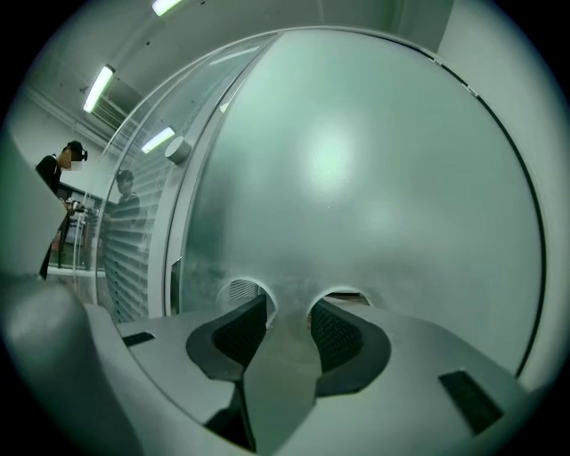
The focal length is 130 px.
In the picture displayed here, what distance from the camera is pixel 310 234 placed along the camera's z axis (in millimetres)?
95

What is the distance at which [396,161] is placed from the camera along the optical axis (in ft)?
0.33

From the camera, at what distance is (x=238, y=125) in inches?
5.12

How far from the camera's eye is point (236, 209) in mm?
107

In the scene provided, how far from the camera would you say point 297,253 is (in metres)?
0.09

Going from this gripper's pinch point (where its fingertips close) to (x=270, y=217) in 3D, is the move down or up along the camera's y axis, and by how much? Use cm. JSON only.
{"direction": "up", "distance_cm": 6.0}

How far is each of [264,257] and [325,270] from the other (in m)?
0.05

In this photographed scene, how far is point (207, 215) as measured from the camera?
0.359ft

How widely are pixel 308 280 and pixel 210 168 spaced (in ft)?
0.45

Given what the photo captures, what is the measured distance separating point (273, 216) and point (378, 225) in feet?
0.28

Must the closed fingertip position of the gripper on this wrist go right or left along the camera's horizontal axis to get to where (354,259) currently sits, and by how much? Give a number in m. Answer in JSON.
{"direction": "right", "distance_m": 0.059}

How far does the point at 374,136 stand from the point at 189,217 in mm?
200

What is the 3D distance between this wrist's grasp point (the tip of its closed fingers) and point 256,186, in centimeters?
8.9

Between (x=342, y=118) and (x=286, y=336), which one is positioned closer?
(x=286, y=336)

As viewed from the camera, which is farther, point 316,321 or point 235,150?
point 235,150

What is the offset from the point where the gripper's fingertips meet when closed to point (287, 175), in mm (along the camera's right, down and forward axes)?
(8, -96, 0)

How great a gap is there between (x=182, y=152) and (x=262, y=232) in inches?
5.26

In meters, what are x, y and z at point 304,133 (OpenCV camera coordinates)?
(0.018, -0.091, 0.114)

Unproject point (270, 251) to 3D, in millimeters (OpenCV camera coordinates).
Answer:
(-11, 18, 96)

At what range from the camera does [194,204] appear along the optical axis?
0.11m

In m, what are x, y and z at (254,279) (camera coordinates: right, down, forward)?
(-0.025, 0.041, 0.100)

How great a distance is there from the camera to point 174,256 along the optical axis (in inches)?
3.92

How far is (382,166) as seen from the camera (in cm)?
10.2

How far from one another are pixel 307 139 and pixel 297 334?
0.17 m
